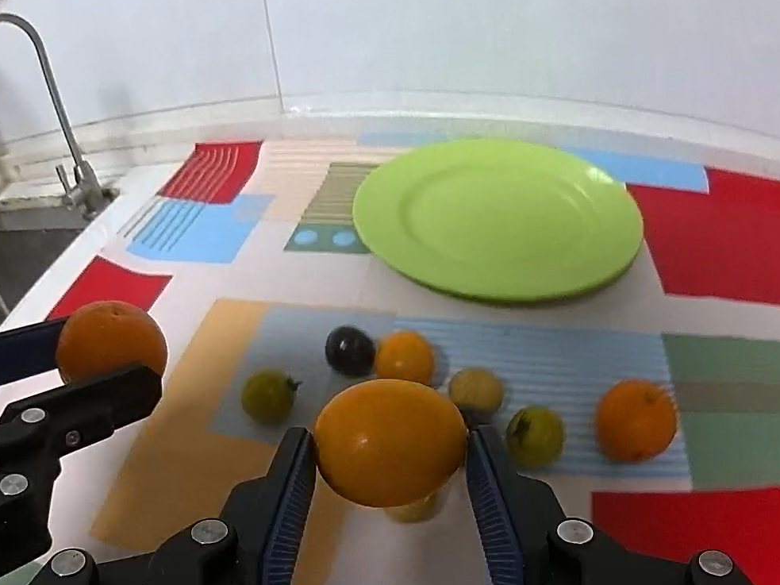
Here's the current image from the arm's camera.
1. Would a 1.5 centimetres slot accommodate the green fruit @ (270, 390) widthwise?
No.
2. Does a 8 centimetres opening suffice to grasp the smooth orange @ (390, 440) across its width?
Yes.
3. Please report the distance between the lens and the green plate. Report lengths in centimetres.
The green plate sits about 36.1 centimetres away.
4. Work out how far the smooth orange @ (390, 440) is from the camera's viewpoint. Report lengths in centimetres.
About 10.2 centimetres.
